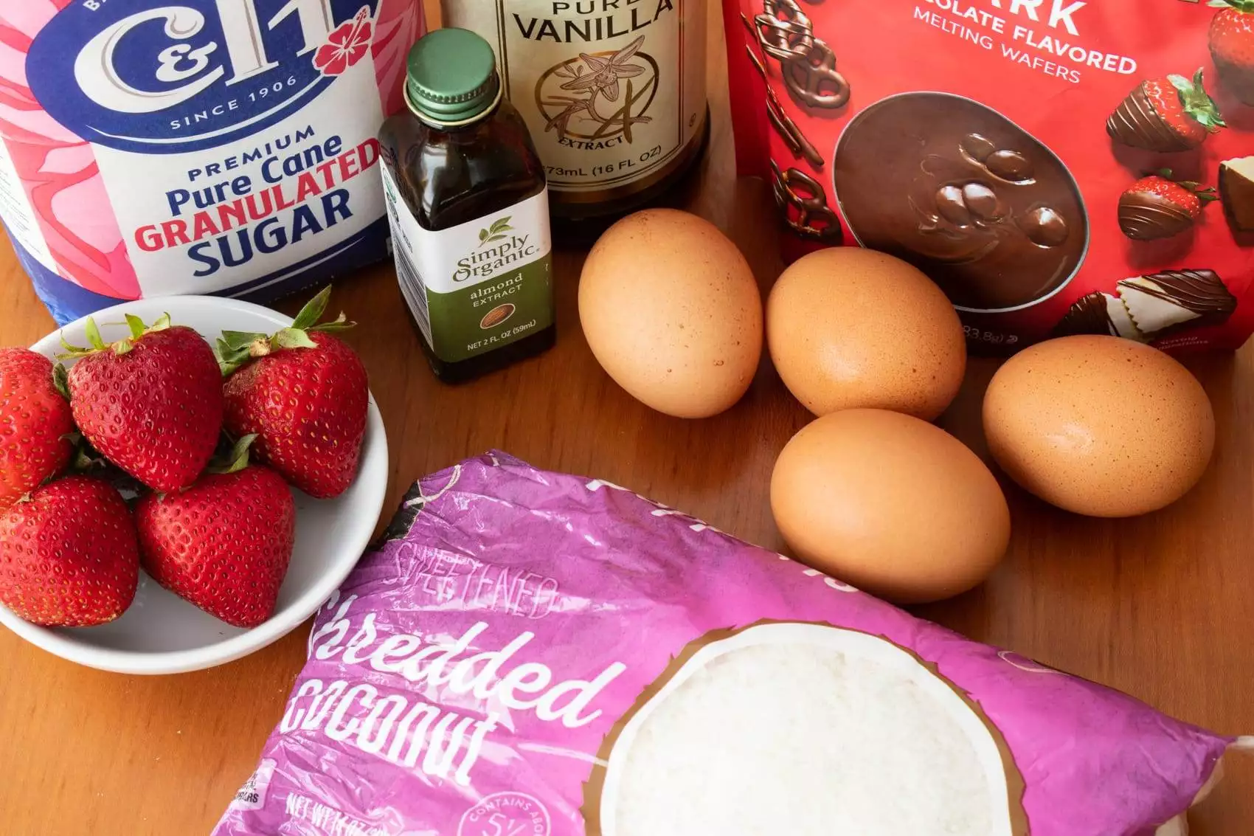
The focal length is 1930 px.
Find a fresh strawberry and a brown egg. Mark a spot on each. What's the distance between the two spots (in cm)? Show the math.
Fresh strawberry: at (299, 401), depth: about 47.9 cm
Brown egg: at (889, 505), depth: about 46.5 cm
Gap across the image: about 14.7 cm
Depth gap = 47.9 - 46.5 = 1.4 cm
Distance = sqrt(gap across the image^2 + depth gap^2) = sqrt(14.7^2 + 1.4^2) = 14.8 cm
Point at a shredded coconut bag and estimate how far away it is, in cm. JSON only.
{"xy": [673, 694], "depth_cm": 44.7}
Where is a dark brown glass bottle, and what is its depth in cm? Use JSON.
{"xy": [467, 212], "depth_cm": 49.3}
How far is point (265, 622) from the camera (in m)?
0.476
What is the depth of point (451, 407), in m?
0.543
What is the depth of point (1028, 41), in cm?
47.1
